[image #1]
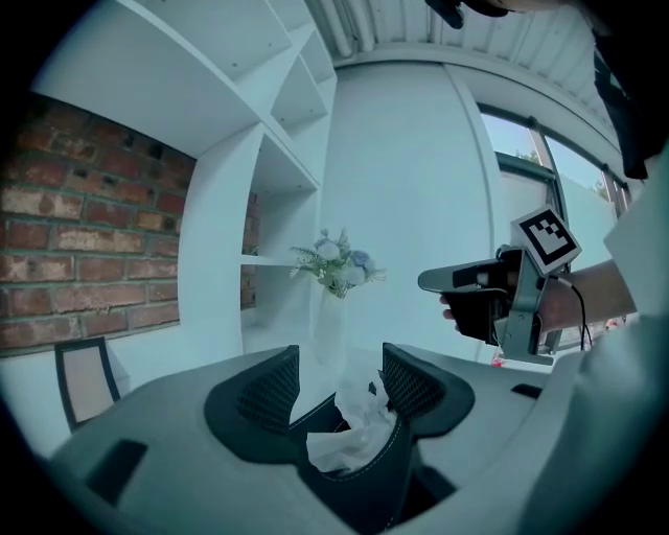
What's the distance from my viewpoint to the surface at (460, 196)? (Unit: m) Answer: About 0.606 metres.
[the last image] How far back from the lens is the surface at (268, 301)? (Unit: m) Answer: About 0.506 metres.
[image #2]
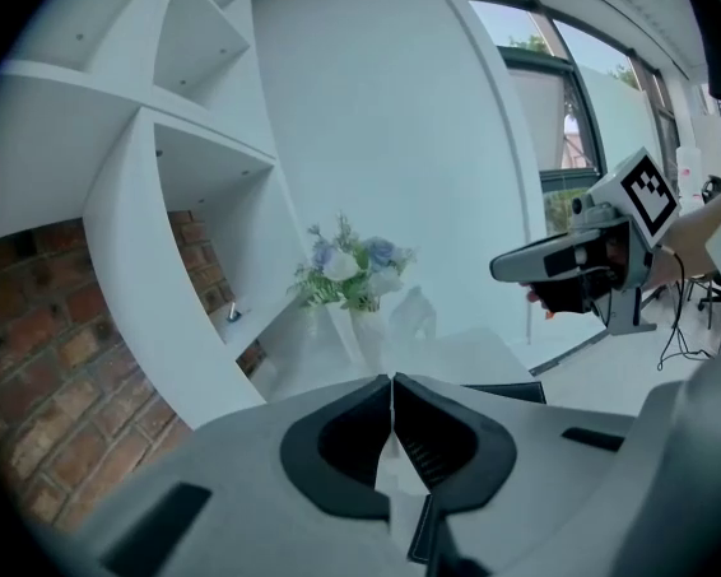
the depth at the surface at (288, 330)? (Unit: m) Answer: About 0.451 metres.
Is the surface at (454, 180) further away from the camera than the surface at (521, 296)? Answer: No.
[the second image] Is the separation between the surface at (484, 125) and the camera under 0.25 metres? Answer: No.
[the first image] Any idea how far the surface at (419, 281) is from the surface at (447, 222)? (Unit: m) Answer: About 0.618 metres.
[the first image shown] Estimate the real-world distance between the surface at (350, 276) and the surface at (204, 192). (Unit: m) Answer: About 0.344 metres.
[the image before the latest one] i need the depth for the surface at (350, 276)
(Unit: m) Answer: About 0.313 metres.
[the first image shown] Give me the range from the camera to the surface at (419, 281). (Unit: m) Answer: About 0.206 metres.
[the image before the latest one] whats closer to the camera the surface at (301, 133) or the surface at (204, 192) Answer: The surface at (204, 192).
